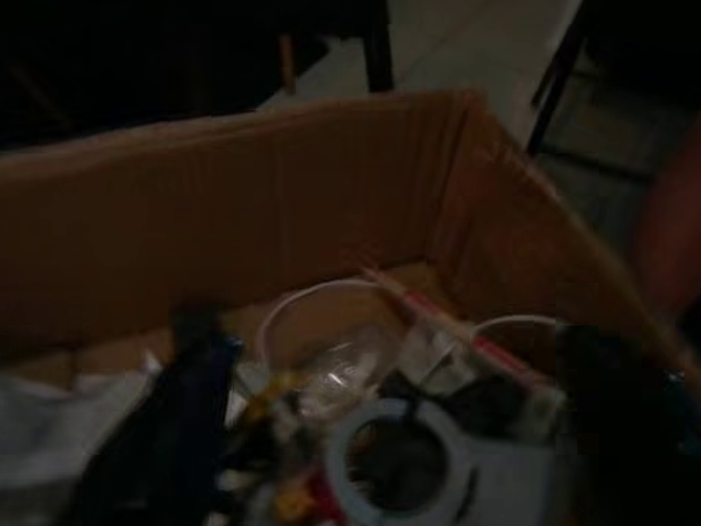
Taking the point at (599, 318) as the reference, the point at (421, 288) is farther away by 6 inches.
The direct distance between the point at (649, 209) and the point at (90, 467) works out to 30 inches.
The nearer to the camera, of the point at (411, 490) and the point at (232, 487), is the point at (411, 490).
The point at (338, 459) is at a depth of 10 inches.
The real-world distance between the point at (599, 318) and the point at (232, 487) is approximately 8 inches.
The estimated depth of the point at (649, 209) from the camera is 28 inches.
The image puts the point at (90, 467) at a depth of 3 inches.
